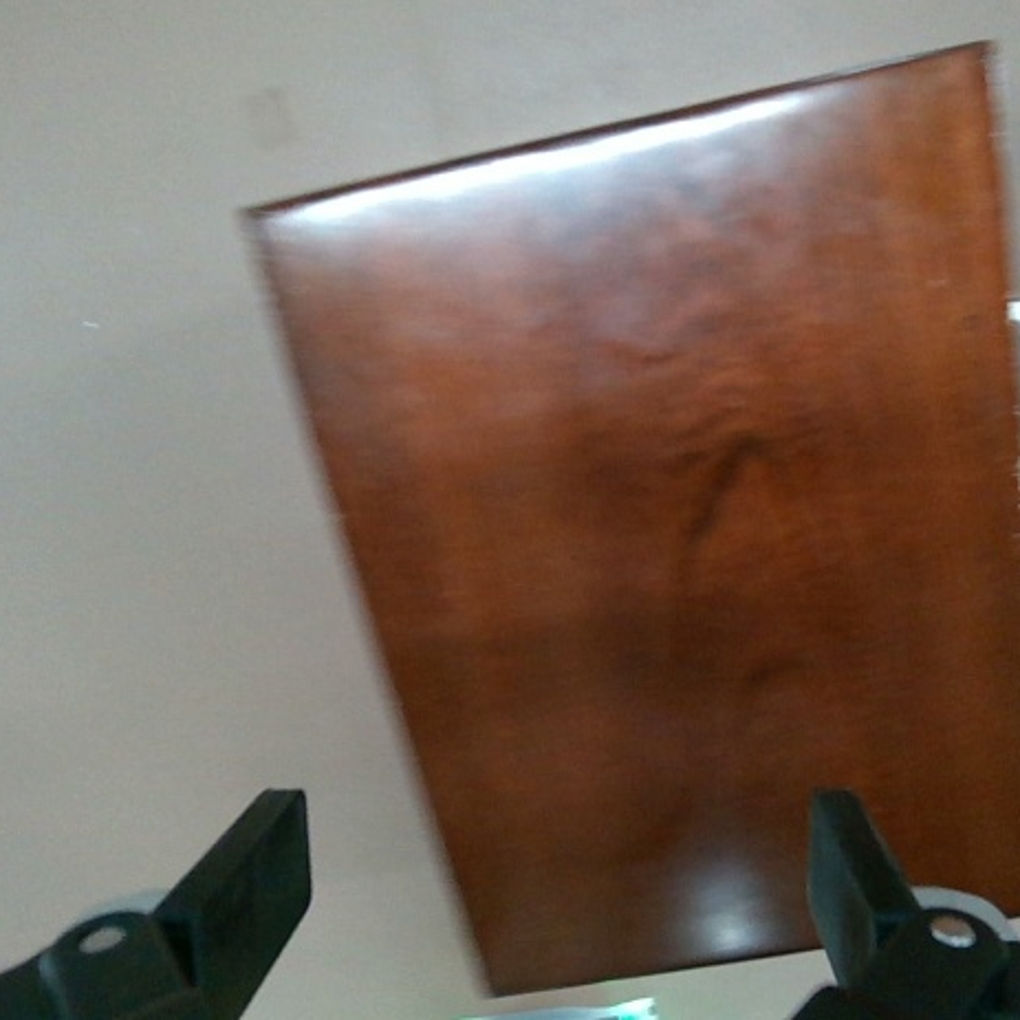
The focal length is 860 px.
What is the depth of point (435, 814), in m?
0.356
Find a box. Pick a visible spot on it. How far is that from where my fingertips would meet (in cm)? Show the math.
Where the fingertips would meet: pixel (559, 823), depth ≈ 16.4 cm
Box: pixel (695, 560), depth ≈ 32.3 cm
Forward = object depth - fingertip depth = 32.3 - 16.4 = 15.9 cm
Right of the fingertips ≈ 4.1 cm
Down from the fingertips ≈ -4.0 cm
Straight-line distance = sqrt(forward^2 + right^2 + down^2) = sqrt(15.9^2 + 4.1^2 + (-4.0)^2) = 16.9 cm
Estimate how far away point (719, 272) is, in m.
0.294
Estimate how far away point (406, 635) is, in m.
0.334
